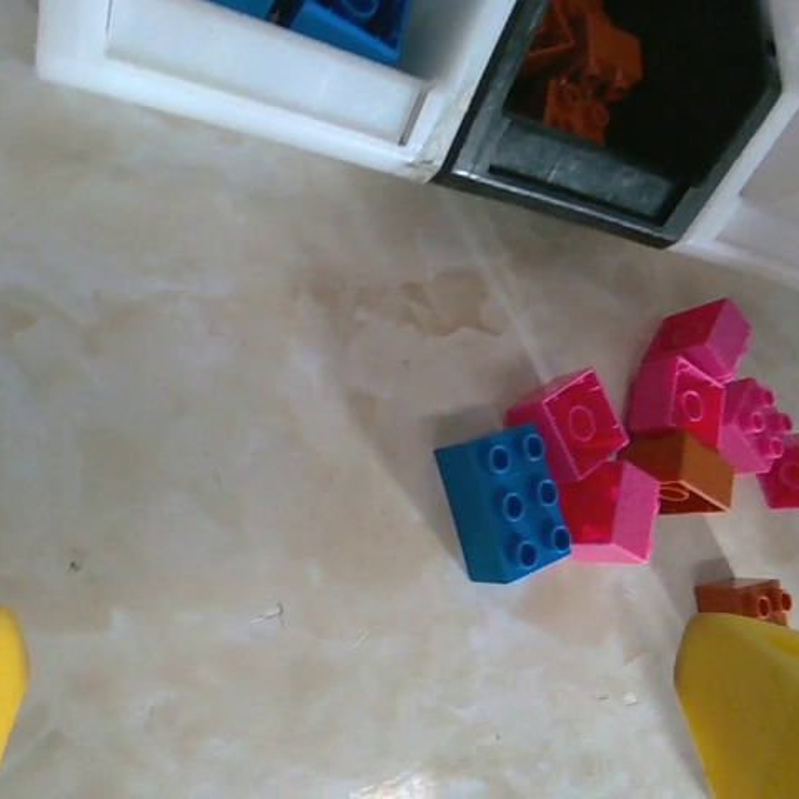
Along the tool axis, the blue brick at pixel <505, 505> sits beyond the tool tip by 10.6 centimeters.
With respect to the gripper tips, the lateral displacement of the blue brick at pixel <505, 505> is 5.0 centimeters to the right.
